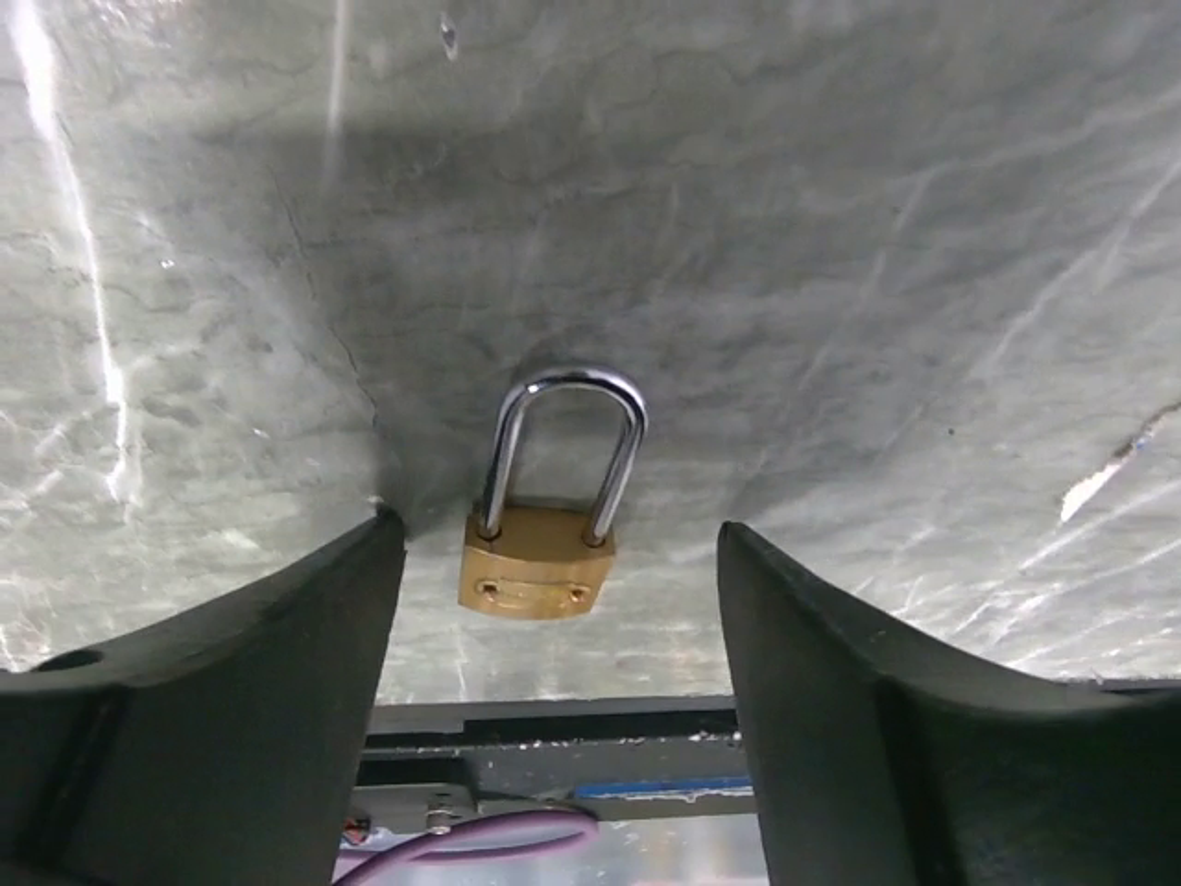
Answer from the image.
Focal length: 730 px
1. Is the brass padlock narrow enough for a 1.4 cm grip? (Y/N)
N.
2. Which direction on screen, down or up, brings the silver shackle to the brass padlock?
Down.
